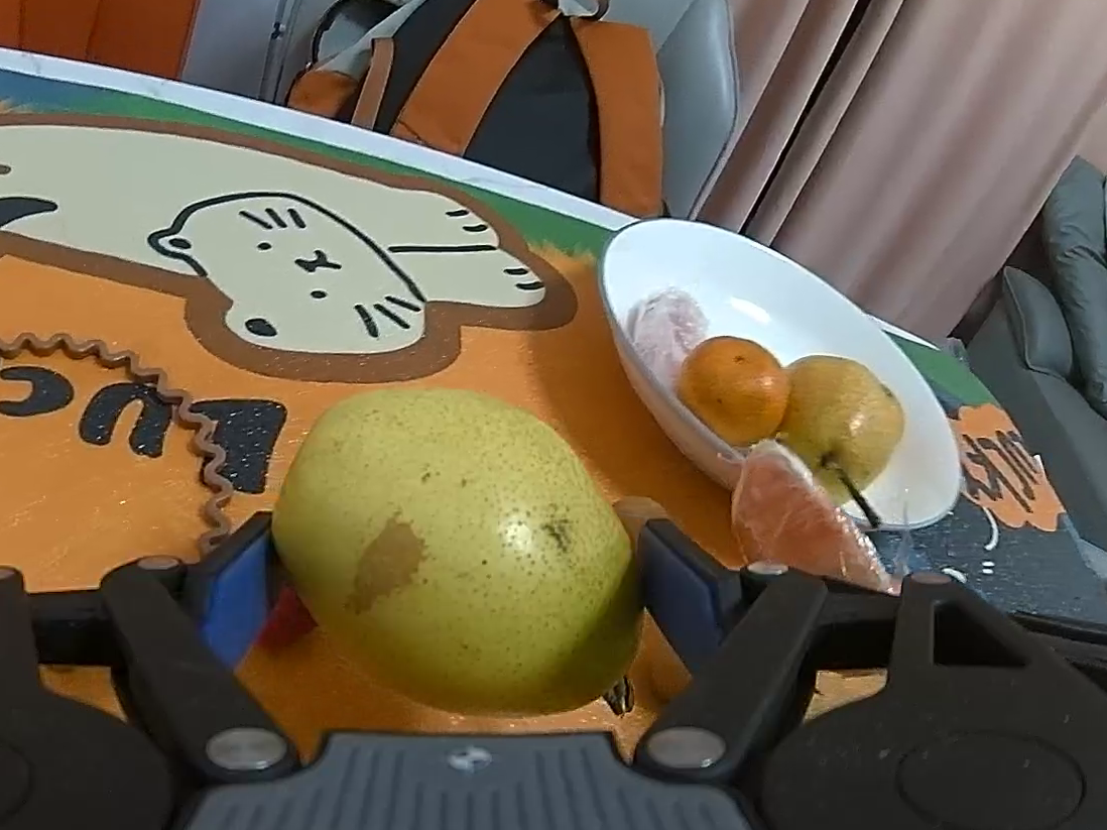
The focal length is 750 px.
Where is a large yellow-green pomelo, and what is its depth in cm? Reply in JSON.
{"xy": [460, 554], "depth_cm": 11.4}
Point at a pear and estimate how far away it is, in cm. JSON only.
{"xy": [846, 418], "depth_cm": 25.0}
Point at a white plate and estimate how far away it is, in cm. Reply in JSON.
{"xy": [756, 294], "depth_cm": 39.0}
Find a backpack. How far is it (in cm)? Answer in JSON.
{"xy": [493, 76], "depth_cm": 64.0}
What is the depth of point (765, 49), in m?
1.342
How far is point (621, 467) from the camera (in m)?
0.285
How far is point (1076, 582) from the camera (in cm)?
33.0
